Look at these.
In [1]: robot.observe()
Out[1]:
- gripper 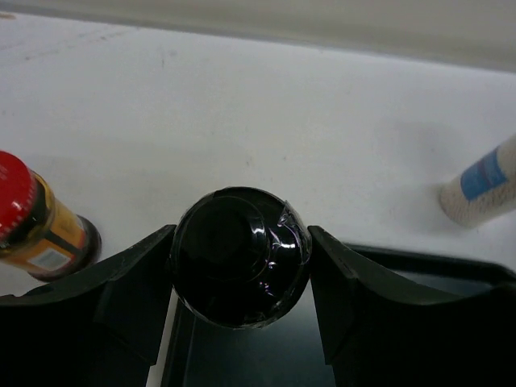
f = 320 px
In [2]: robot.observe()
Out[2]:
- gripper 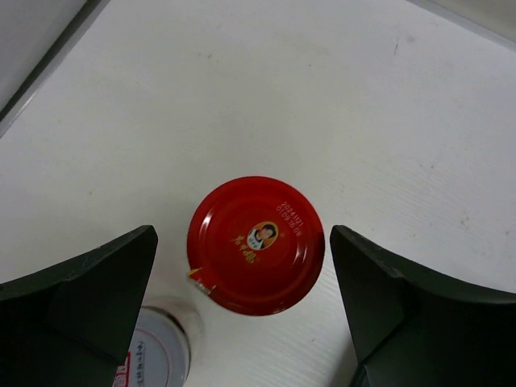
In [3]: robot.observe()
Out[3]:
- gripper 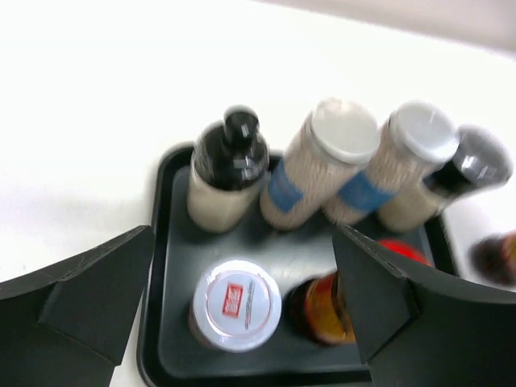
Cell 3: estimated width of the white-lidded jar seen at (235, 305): 61 millimetres.
